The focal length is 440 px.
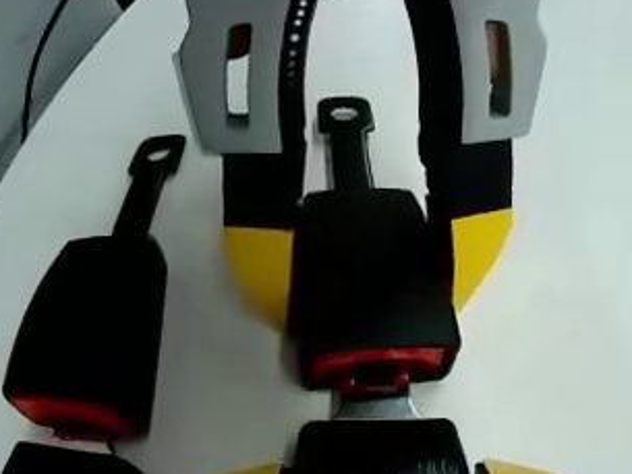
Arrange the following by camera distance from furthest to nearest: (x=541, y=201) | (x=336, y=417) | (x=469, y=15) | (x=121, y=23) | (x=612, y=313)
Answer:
(x=121, y=23), (x=541, y=201), (x=612, y=313), (x=336, y=417), (x=469, y=15)

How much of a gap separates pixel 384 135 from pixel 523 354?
12.8cm

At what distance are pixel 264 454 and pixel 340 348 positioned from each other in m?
0.047

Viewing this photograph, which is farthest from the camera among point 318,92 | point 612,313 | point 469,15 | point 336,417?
point 318,92

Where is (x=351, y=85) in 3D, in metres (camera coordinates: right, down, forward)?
(0.019, -0.090, 0.249)

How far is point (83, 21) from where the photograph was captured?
33.4 cm

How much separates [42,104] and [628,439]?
41.8cm

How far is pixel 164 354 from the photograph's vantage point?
15.3 cm

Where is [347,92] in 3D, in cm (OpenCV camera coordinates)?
(1.7, -8.5, 24.6)

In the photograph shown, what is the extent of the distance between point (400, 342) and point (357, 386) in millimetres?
20

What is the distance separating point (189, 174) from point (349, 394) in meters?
0.137

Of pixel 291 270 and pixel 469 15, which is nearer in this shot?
pixel 469 15

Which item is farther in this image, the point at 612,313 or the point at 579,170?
the point at 579,170

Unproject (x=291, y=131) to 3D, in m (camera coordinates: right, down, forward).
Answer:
(-0.007, -0.027, 0.112)

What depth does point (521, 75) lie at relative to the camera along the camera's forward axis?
104mm

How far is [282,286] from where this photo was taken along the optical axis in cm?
13.3

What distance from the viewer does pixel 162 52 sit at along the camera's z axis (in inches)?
11.74

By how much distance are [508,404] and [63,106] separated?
32.0 cm

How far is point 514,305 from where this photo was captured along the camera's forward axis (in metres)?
0.160

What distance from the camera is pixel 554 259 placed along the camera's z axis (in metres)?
0.171

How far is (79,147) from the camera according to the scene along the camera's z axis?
0.234 meters

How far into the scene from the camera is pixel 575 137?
21.8 centimetres

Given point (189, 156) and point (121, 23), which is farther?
point (121, 23)
